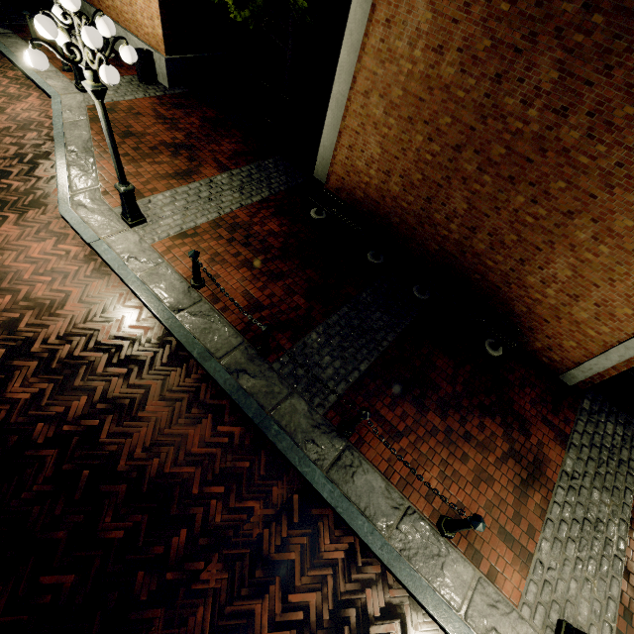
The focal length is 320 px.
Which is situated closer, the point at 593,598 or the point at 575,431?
the point at 593,598

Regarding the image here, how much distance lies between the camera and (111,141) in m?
5.59

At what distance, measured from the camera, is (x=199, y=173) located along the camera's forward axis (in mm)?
8523

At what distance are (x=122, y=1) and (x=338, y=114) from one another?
344 inches

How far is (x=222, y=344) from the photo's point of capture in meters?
5.74

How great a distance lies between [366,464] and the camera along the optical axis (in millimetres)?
5070

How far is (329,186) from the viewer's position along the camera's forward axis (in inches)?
342

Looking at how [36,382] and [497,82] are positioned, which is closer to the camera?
[36,382]

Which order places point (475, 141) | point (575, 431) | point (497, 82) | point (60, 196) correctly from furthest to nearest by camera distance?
1. point (60, 196)
2. point (575, 431)
3. point (475, 141)
4. point (497, 82)

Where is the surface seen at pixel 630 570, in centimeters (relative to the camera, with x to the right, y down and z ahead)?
(498, 402, 504)

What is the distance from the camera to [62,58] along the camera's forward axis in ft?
14.7

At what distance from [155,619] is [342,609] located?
2.26 metres

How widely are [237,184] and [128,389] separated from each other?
595 cm

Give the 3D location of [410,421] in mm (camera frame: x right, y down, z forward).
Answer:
(1680, 1875, 5688)

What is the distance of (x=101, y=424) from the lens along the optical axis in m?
4.71

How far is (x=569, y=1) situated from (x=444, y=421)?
6.50 meters

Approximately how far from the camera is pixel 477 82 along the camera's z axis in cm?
541

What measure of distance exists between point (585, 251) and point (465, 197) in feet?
7.64

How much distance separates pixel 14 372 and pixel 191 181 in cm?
571

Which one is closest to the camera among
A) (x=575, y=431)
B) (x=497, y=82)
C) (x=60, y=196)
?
(x=497, y=82)

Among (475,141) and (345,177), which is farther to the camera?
(345,177)

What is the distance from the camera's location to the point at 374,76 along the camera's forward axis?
21.2 ft

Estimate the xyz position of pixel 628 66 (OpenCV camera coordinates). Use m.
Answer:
(4.20, -3.37, 4.27)
